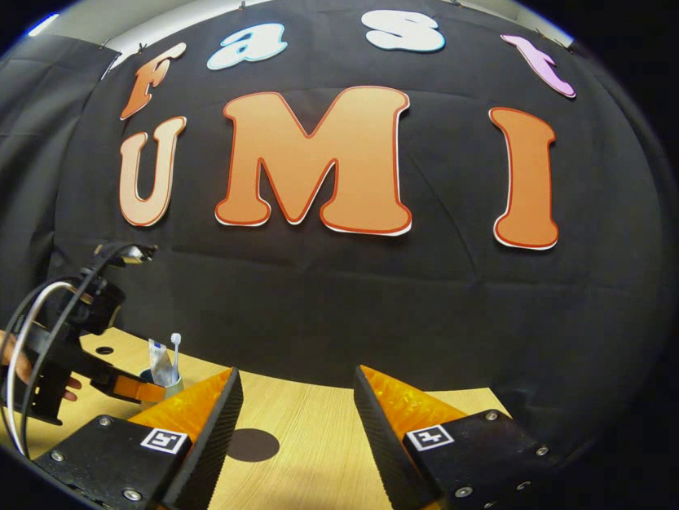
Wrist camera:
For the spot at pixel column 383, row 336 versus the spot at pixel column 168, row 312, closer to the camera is the spot at pixel column 383, row 336.
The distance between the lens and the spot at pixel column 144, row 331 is 57 centimeters.
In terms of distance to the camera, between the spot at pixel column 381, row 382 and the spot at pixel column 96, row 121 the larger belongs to the spot at pixel column 96, row 121.
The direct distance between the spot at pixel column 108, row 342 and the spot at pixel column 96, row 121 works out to 87 centimeters.
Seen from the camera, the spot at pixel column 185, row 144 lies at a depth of 47 centimeters.
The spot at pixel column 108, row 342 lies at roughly 49 centimeters from the camera.
